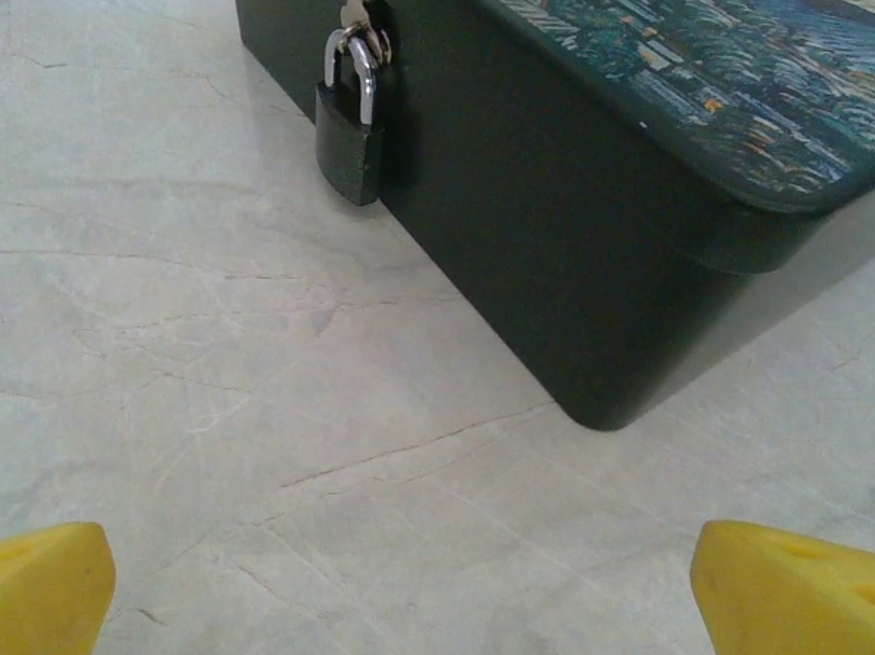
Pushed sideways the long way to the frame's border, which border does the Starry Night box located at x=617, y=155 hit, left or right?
Left.

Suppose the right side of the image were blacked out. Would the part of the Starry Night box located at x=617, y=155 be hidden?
Yes.

